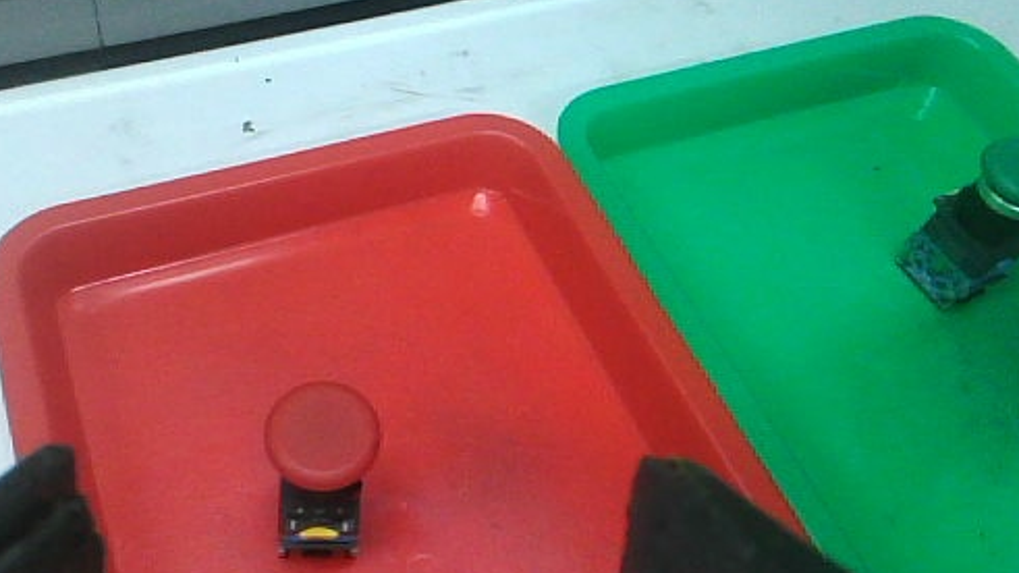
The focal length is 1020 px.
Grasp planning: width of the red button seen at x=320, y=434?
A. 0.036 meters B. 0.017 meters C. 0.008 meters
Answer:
A. 0.036 meters
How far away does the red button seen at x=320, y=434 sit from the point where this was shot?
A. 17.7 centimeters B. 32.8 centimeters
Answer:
B. 32.8 centimeters
